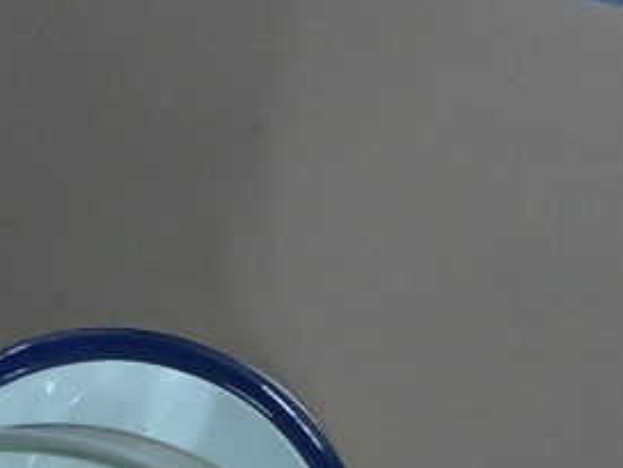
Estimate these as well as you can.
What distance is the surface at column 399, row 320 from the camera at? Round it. ~0.32 m
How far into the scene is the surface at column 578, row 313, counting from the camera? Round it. ~0.32 m
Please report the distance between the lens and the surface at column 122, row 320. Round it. ~0.32 m
